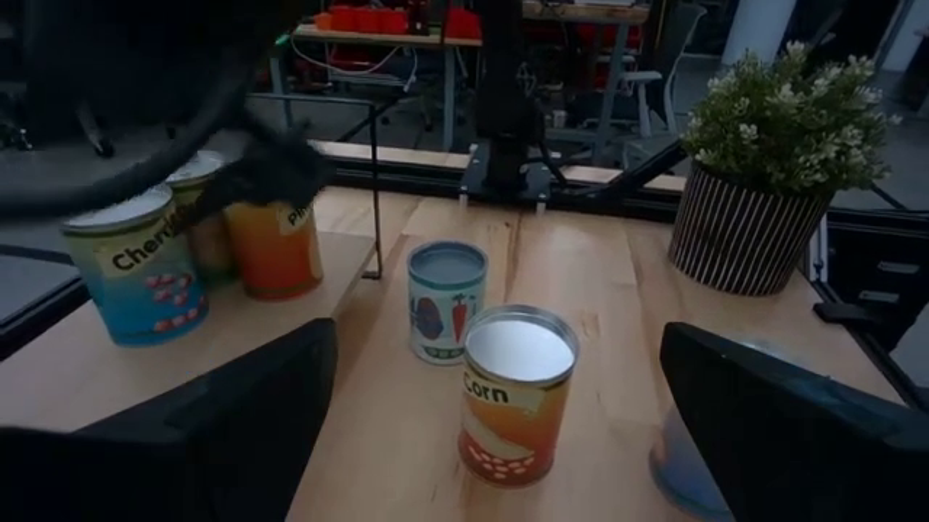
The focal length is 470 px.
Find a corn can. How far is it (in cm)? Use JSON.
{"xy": [516, 392], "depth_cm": 26.4}
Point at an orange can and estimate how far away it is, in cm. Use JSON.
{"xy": [273, 239], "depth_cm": 35.7}
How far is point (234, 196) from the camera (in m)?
0.26
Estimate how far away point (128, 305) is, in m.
0.31
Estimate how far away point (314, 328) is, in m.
0.10
